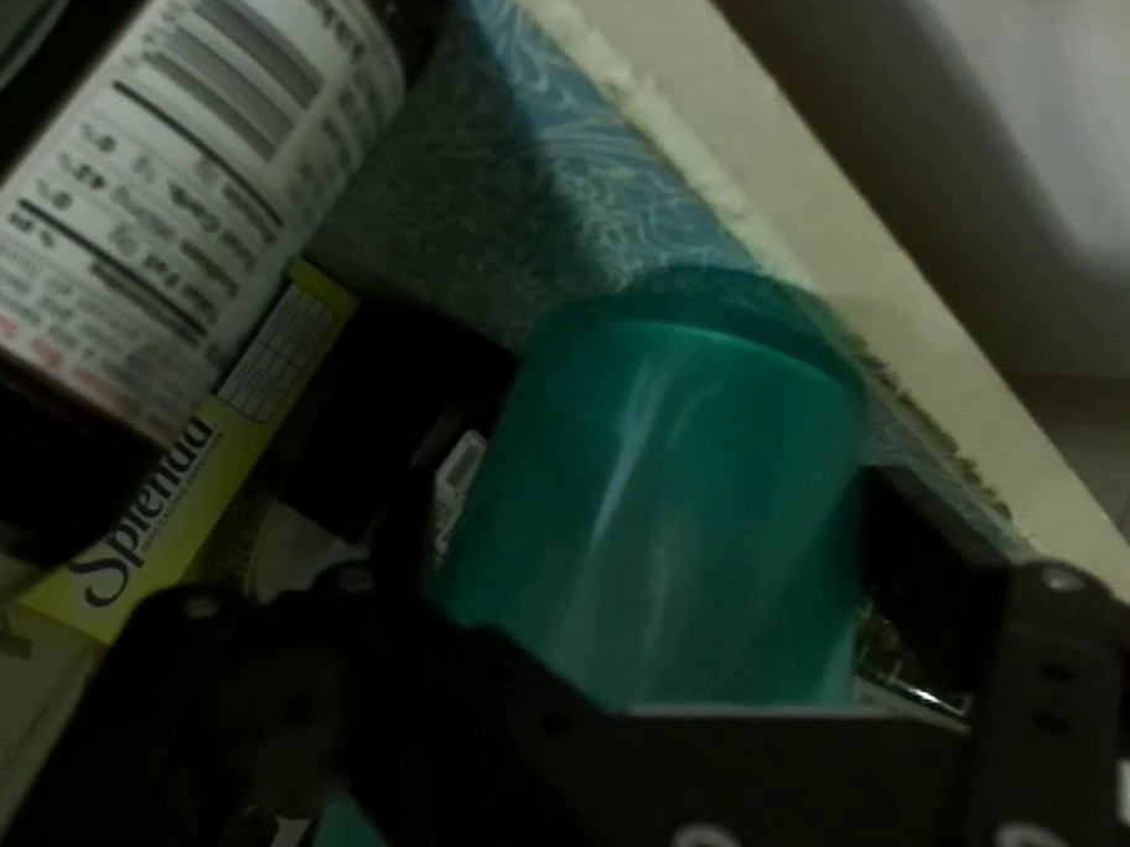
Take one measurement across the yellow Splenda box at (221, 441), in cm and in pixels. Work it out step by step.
Physical size: about 15.5 cm
Edges: (66, 624), (349, 292)
Size in pixels = sqrt((349 - 66)^2 + (624 - 292)^2) = 436 px
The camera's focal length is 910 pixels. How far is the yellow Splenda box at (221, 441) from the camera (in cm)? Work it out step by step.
Distance = focal length * physical size / size in pixels = 910 * 15.5 / 436 = 32.4 cm
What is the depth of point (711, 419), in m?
0.141
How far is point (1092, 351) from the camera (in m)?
0.293
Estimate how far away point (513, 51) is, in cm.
13.8
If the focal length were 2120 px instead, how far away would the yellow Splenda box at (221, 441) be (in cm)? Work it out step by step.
Distance = focal length * physical size / size in pixels = 2120 * 15.5 / 436 = 75.4 cm
